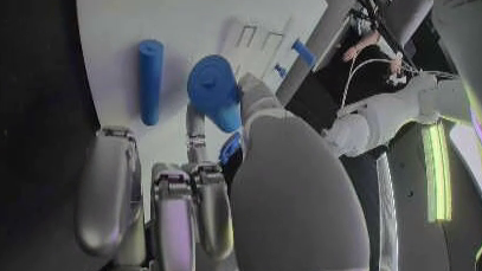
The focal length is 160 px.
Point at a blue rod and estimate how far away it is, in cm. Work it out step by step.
Pixel: (150, 82)
Endpoints: (150, 39), (150, 126)
Size in the image = 126 - 39 = 87 px
Actual size ≈ 4.8 cm
Distance = focal length * actual size / size in the image = 160 * 4.8 / 87 = 8.8 cm
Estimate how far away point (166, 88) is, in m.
0.116
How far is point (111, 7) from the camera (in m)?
0.051
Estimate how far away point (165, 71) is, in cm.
10.4
